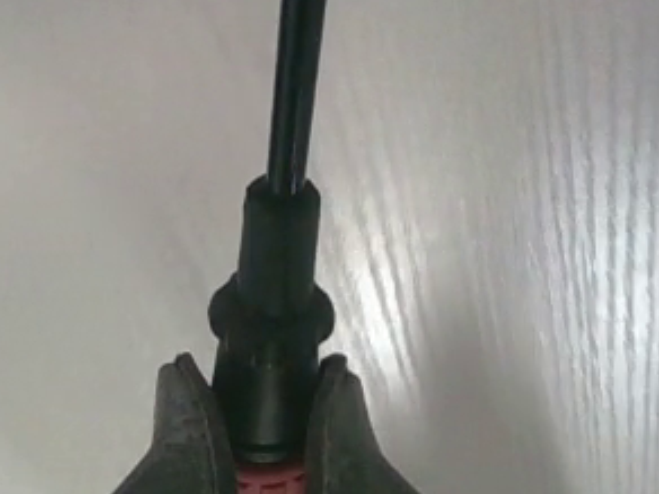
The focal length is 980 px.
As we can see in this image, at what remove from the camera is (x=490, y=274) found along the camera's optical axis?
251mm

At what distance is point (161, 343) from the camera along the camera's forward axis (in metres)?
0.270

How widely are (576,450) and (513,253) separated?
0.093m

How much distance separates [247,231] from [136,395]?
17.7cm

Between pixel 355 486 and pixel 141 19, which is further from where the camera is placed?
pixel 141 19

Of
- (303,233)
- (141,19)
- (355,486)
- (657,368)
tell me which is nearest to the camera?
(355,486)

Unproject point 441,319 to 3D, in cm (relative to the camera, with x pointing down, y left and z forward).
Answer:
(1.9, -3.0, 26.3)

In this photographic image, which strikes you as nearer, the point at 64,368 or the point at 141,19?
the point at 141,19

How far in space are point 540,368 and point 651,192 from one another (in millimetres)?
68

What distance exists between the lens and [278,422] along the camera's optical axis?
0.117 metres

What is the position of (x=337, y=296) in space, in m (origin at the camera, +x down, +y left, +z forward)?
(0.013, -0.002, 0.256)

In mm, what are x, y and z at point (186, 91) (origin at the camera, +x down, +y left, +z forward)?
(-34, 31, 210)

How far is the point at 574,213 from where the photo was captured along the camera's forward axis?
9.30 inches

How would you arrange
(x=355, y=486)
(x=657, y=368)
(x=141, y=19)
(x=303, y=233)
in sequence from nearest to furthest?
(x=355, y=486) → (x=303, y=233) → (x=141, y=19) → (x=657, y=368)

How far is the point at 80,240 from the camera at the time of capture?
24.2 cm

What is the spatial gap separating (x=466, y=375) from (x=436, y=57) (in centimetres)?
10.8

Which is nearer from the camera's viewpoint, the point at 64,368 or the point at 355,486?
the point at 355,486

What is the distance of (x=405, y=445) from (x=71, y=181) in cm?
13.8

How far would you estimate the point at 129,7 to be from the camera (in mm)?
196

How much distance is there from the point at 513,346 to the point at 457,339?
0.63 inches

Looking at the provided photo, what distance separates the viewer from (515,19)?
7.85 inches

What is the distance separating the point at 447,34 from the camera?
0.661 feet

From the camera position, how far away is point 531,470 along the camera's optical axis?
314 mm
